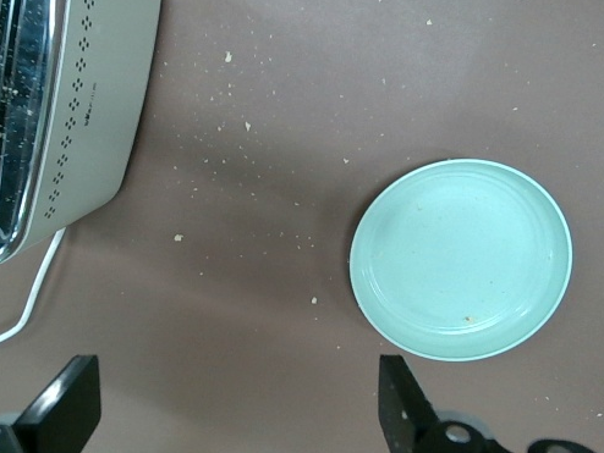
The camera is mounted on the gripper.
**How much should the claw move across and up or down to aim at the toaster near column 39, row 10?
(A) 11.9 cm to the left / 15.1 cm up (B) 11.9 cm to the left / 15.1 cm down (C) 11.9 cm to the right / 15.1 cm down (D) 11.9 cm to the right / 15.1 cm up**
A

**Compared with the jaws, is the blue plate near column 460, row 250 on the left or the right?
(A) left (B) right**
B

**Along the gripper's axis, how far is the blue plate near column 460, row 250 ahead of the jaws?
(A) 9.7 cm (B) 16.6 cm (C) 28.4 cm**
C

